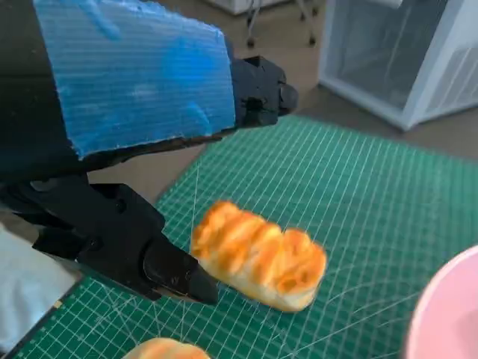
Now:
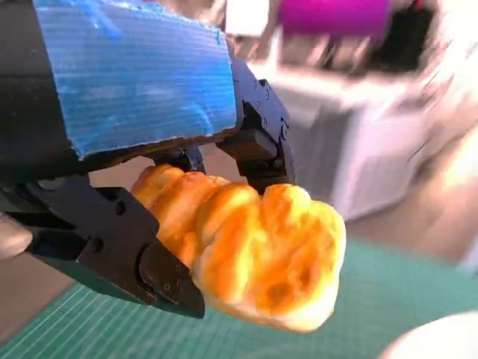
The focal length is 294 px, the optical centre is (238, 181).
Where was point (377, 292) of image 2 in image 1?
[452, 201]
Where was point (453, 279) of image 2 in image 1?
out of view
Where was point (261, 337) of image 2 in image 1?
[333, 236]
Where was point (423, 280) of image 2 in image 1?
out of view
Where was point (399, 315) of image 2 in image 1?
[473, 225]
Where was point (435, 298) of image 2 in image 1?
out of view
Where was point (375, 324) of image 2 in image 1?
[445, 231]
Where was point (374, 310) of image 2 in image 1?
[446, 218]
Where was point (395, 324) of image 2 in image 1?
[466, 232]
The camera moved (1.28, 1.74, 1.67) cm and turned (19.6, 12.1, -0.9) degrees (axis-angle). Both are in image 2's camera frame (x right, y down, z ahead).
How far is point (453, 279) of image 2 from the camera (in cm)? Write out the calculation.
In image 1: out of view, so can't triangulate
Depth ≈ 32.3 cm
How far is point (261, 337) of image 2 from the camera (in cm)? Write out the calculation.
In image 1: (333, 236)
Lens distortion: small
With the camera's turn undone = (333, 236) rotated by (-19.6, -12.1, 0.9) degrees = (274, 348)
Disparity in x = 274 − 261 = 13 px
Pixels from centre = 274 − 238 = 36 px
Depth = (focal length × move right − pixels from centre × move ahead) / disparity = (294 × 1.28 − 36 × 1.67) / 13 = (376.32 − 60.12) / 13 = 316.2 / 13 = 24.3 cm
